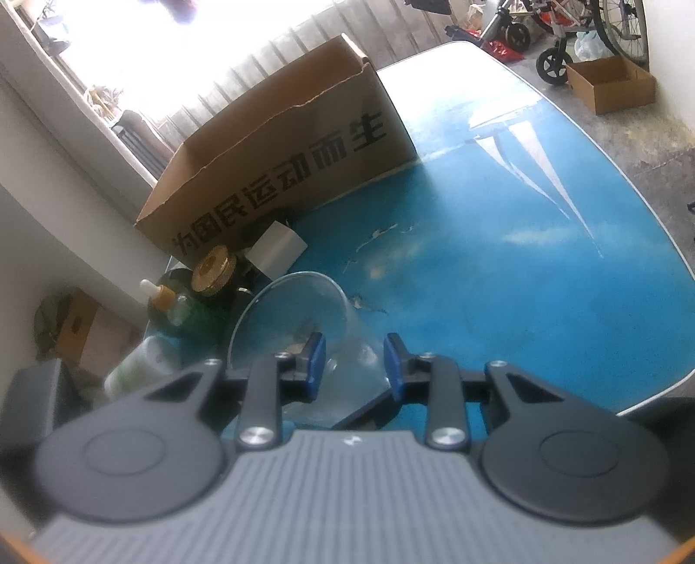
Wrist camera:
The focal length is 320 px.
Input: If I drew a straight line from the surface at column 383, row 243 to the surface at column 393, row 37, how long would it be?
a) 965 millimeters
b) 1938 millimeters
Output: b
Input: So which is further, the surface at column 445, row 145 or the surface at column 393, row 37?
a) the surface at column 393, row 37
b) the surface at column 445, row 145
Output: a
Input: Tell me how far into the scene the surface at column 211, row 264 sits, measured from the camera.
a) 310 millimeters
b) 143 millimeters
Output: a
Input: The surface at column 174, row 264 is how far from the camera?
a) 229 millimeters
b) 487 millimeters
Output: b
Input: How far from the surface at column 445, row 145 is the surface at column 298, row 143?
a) 15 millimeters
b) 33 millimeters
c) 70 millimeters
d) 149 millimeters
Output: d
Input: Order the surface at column 417, row 306 and the surface at column 383, row 243 by distance to the camera: which is closest?
a) the surface at column 417, row 306
b) the surface at column 383, row 243
Output: a
